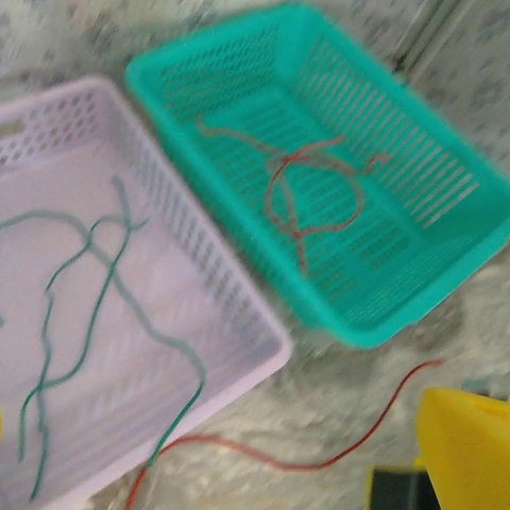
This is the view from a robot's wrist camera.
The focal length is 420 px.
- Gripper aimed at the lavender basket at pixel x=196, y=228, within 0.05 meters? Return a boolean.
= false
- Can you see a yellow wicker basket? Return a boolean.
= false
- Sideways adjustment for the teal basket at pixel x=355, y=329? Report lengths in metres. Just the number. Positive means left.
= -0.121
